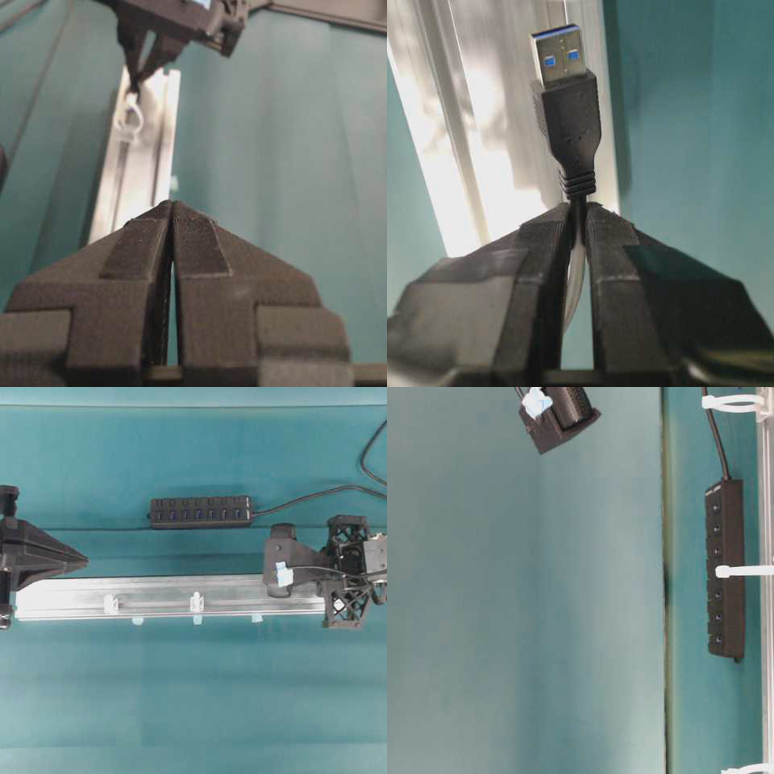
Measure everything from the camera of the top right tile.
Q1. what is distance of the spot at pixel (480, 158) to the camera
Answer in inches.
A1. The spot at pixel (480, 158) sits about 6.7 inches away.

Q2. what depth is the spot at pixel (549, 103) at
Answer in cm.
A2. Roughly 12.3 centimetres.

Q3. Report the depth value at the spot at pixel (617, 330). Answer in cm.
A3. I'd say 8.0 centimetres.

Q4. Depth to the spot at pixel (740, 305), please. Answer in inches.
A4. That's 3.2 inches.

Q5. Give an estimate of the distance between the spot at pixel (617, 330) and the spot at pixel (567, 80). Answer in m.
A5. 0.065 metres or so.

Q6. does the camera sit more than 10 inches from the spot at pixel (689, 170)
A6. No.

